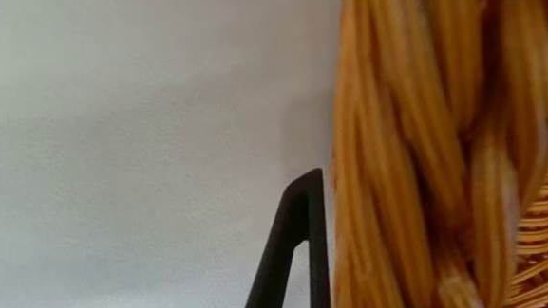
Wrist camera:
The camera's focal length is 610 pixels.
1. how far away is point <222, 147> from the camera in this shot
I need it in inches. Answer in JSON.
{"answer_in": 6.3}
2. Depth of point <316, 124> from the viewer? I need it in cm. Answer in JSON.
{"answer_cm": 16.6}
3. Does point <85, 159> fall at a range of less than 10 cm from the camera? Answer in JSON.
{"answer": false}
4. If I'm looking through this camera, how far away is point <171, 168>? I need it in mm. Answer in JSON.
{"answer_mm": 160}
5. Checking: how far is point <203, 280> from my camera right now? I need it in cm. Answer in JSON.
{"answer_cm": 18.5}
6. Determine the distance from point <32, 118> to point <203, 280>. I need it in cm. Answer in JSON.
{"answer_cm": 7.0}
